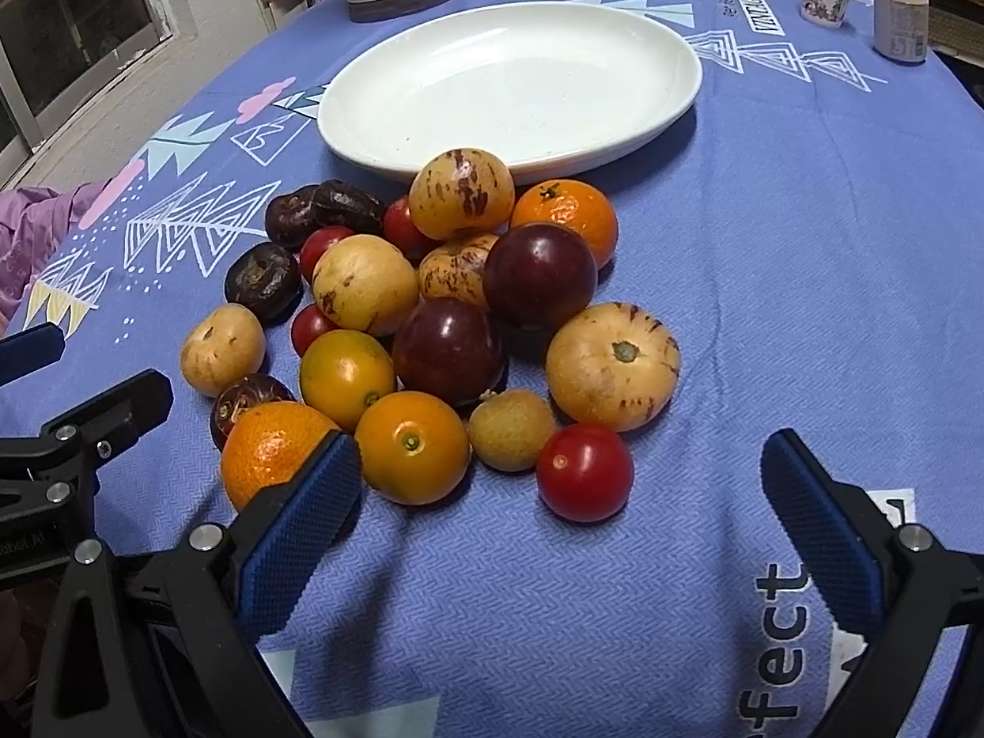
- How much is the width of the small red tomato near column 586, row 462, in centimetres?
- 2.9 cm
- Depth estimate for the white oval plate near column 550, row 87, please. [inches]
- 12.6 in
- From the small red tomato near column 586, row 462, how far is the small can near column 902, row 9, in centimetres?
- 52.4 cm
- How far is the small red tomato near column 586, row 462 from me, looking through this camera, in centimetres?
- 13.4 cm
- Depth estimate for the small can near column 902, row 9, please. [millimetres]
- 334 mm
